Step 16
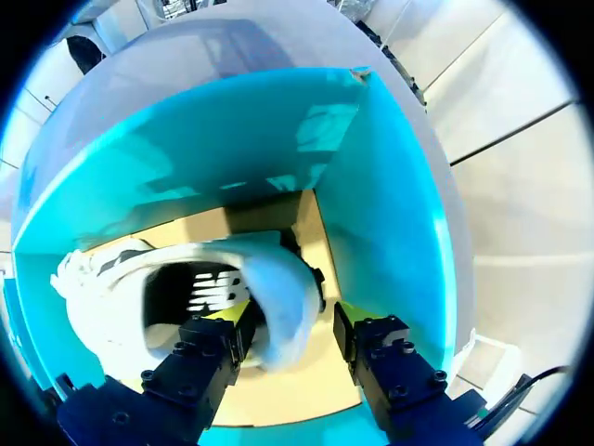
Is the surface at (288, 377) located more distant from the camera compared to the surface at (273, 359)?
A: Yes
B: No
A
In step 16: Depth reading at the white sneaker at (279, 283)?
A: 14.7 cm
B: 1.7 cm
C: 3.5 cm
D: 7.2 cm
D
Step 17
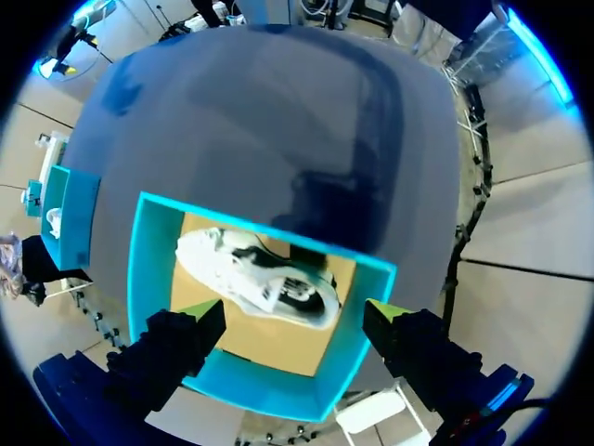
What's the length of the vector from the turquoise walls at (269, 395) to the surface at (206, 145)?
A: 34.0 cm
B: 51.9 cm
B
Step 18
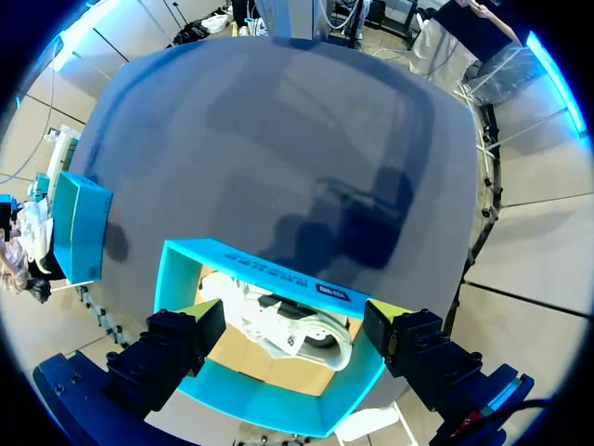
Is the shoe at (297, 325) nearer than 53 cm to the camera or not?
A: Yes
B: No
A
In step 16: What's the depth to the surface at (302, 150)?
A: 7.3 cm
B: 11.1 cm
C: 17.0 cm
B
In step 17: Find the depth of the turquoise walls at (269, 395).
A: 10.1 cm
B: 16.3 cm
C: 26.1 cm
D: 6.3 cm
C
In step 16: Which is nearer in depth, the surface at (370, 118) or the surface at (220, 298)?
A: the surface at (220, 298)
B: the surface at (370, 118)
B
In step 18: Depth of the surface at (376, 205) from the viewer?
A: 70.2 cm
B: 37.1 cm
B
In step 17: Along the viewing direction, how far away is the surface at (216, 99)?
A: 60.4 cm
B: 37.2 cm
B
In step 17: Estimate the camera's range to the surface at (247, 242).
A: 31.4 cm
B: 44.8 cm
A
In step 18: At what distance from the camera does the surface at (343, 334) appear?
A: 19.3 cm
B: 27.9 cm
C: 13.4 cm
B
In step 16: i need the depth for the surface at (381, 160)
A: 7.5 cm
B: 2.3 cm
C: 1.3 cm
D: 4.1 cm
A
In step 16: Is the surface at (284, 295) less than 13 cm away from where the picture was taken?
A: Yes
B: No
A
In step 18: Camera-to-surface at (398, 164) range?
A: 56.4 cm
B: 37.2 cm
B
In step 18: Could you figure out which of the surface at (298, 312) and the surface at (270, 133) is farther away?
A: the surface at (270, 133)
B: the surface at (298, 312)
A
